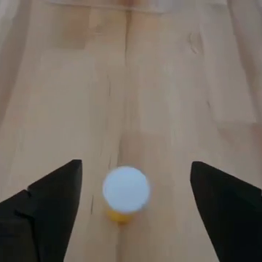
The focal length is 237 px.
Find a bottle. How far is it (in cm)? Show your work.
Position in the image: (126, 193)
Opposite edges: (120, 167), (132, 215)
Apparent span = sqrt((132 - 120)^2 + (215 - 167)^2) = 49 px
True span: about 2.7 cm
Depth = focal length * true span / apparent span = 237 * 2.7 / 49 = 13.1 cm
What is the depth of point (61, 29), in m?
0.274
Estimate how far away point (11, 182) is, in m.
0.184
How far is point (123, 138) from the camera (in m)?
0.210
